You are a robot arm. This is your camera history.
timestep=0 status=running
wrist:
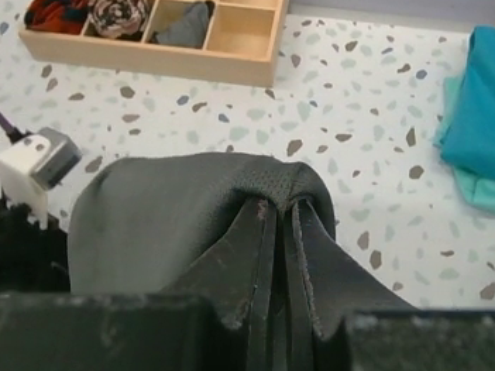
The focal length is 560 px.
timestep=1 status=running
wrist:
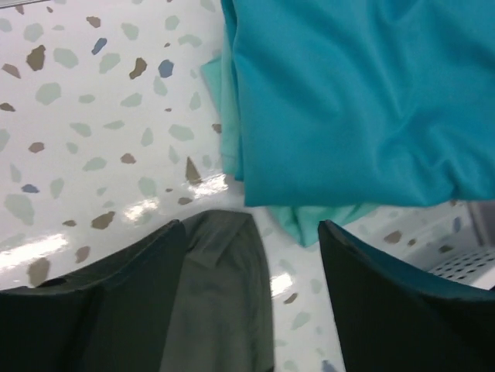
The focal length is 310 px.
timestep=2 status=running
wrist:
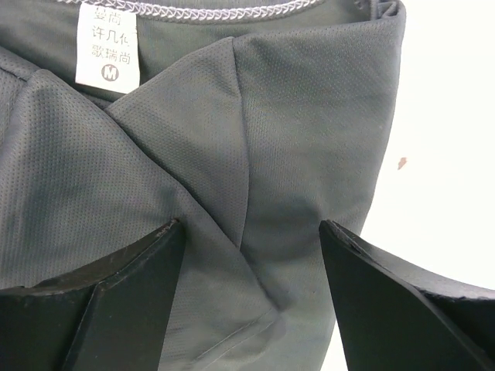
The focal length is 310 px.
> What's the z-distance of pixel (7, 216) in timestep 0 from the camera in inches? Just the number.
18.5
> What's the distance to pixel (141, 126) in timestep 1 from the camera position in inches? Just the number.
9.8
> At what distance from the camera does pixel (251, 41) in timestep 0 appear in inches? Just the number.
27.4
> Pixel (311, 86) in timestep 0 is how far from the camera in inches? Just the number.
26.4
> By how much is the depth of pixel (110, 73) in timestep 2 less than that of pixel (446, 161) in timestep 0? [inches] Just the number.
18.3
